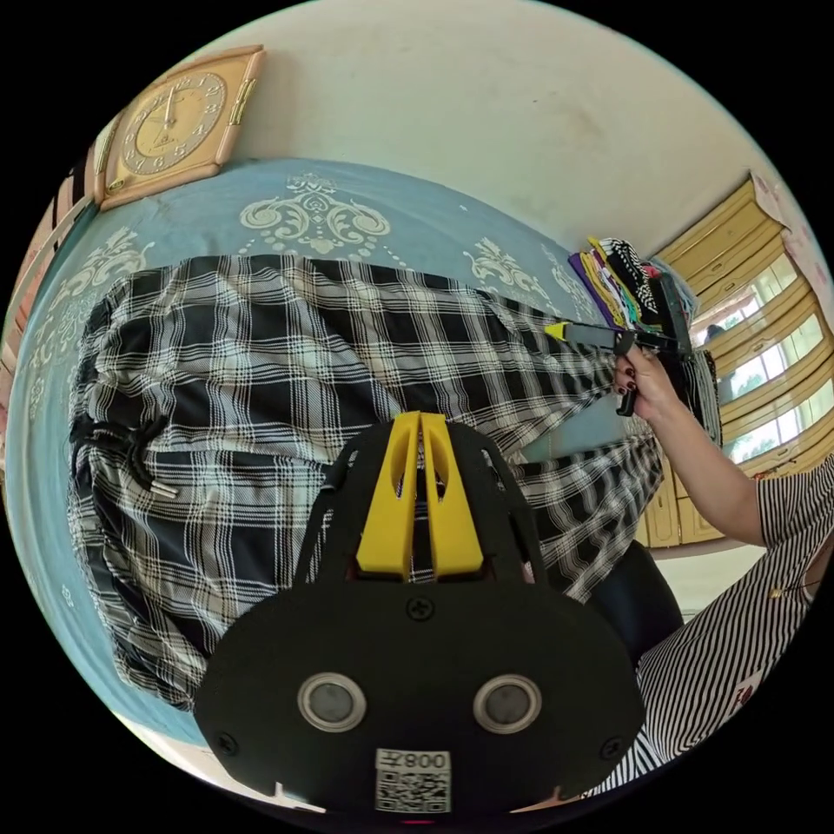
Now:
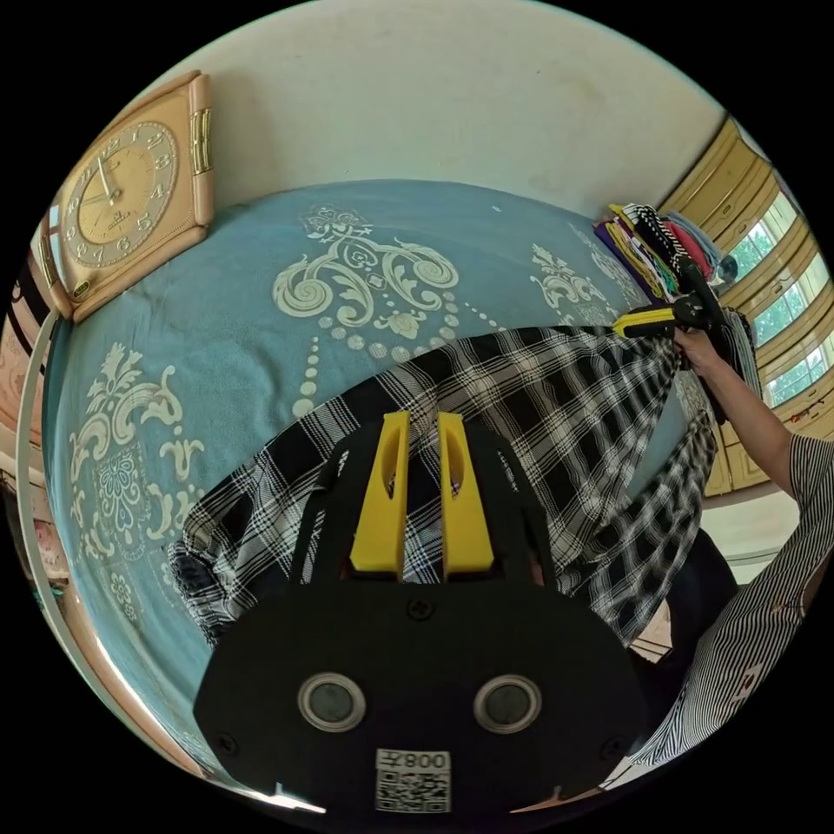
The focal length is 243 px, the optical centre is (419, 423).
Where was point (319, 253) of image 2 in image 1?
[287, 197]
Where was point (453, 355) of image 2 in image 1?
[348, 266]
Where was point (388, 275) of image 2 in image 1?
[329, 218]
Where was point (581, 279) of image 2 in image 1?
[526, 275]
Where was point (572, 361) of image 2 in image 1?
[477, 313]
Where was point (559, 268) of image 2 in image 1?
[502, 259]
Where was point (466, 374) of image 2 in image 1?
[354, 283]
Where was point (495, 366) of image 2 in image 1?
[386, 287]
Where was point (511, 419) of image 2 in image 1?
[383, 322]
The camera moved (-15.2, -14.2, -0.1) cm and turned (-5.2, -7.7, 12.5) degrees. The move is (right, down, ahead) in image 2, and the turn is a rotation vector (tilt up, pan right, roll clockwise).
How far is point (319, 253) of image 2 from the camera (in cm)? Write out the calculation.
In image 1: (287, 197)
Lens distortion: too large to triangulate
Depth by eye: about 30.7 cm
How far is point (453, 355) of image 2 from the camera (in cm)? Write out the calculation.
In image 1: (348, 266)
Lens distortion: too large to triangulate
Depth by eye: about 29.0 cm
